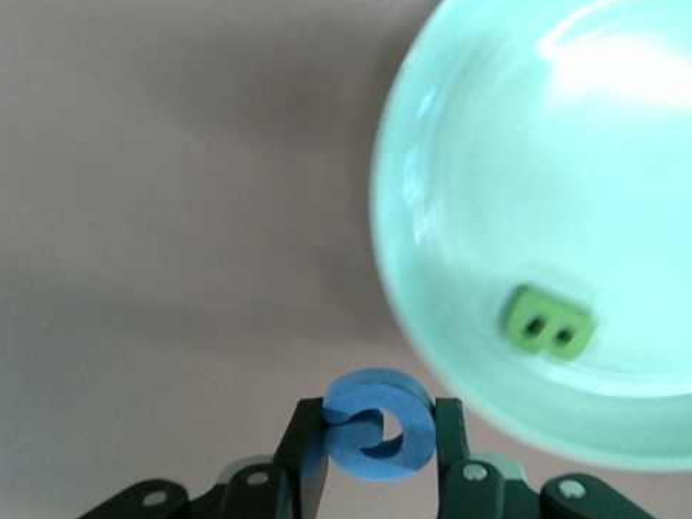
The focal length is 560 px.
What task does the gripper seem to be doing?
Putting letter-shaped pieces into a bowl

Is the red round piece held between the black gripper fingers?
The held round piece is blue, not red

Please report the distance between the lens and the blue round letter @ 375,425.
14.9 centimetres.

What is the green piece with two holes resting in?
A shiny, pale teal bowl

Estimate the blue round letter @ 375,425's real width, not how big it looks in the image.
2.8 centimetres.

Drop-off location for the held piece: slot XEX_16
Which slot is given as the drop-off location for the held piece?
Slot XEX_16

